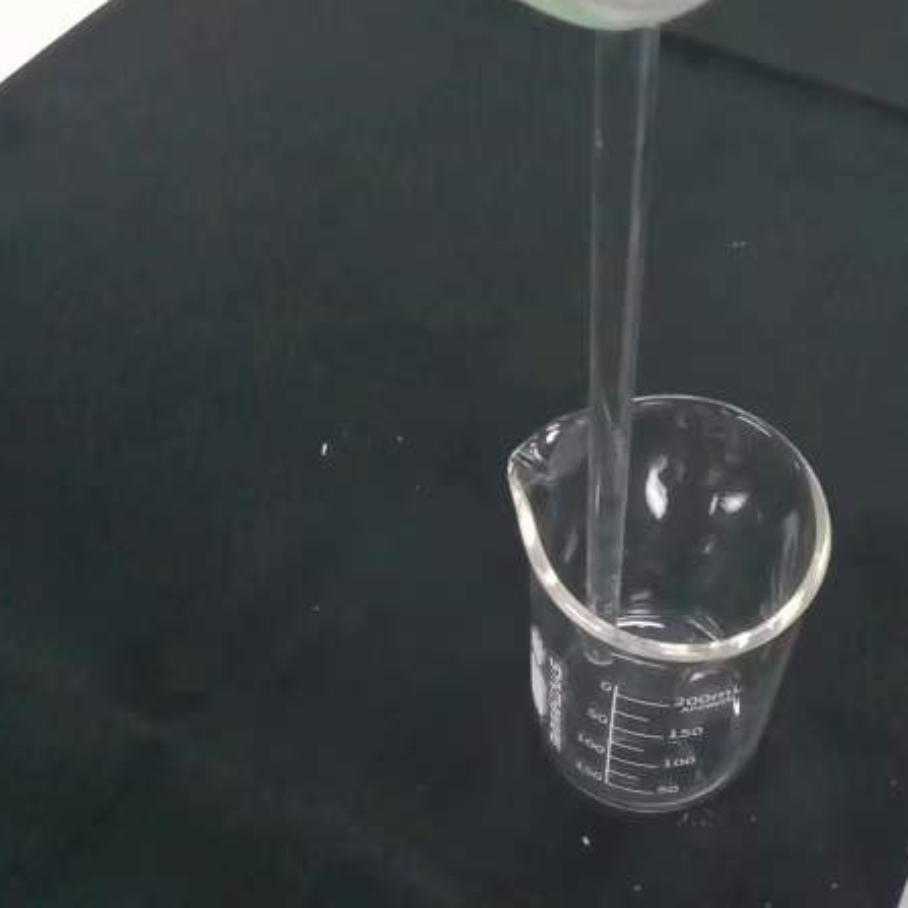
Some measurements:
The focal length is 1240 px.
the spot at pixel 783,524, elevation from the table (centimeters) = 8.5
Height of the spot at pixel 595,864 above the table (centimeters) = 0.0
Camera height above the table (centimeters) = 32.4
